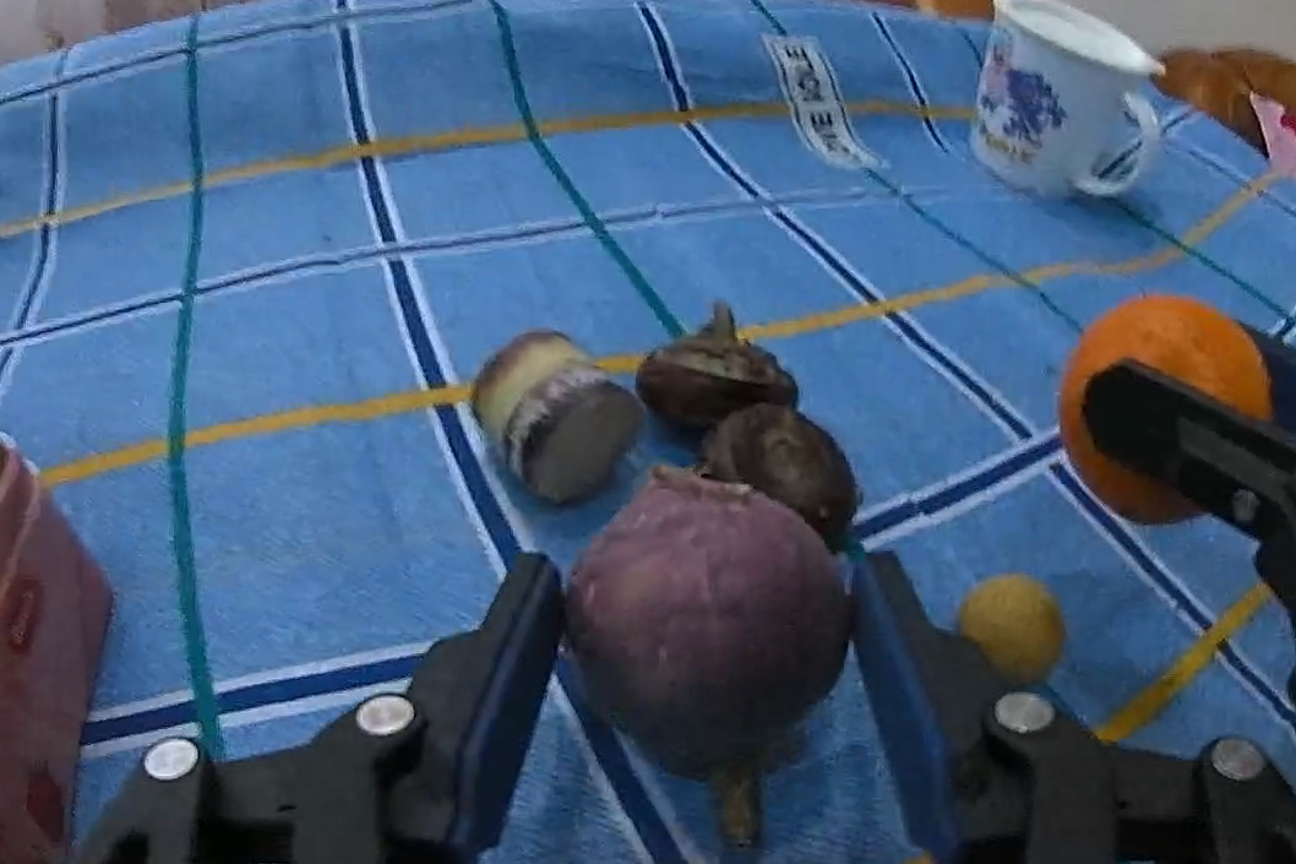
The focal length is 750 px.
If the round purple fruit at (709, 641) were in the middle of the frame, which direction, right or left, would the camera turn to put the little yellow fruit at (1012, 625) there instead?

Right

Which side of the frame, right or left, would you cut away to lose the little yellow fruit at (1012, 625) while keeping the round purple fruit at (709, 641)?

Right

